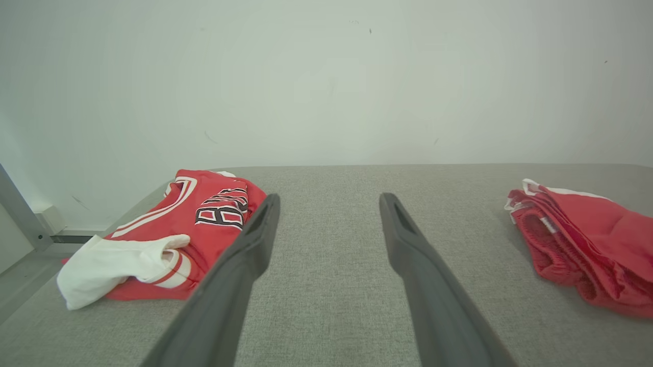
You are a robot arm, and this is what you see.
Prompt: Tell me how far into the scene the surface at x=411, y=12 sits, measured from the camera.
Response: The surface at x=411, y=12 sits about 20.3 in away.

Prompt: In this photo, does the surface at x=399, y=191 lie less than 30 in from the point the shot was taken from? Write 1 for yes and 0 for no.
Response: 1

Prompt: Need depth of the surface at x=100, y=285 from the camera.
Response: Around 8.0 in.

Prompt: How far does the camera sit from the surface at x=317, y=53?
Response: It's roughly 21.7 in from the lens.

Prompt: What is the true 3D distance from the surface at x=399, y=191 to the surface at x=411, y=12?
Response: Around 16.6 in.

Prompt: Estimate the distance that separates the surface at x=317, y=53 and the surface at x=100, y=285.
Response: Around 22.0 in, point to point.

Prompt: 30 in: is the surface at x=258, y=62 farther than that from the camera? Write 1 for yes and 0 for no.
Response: 0

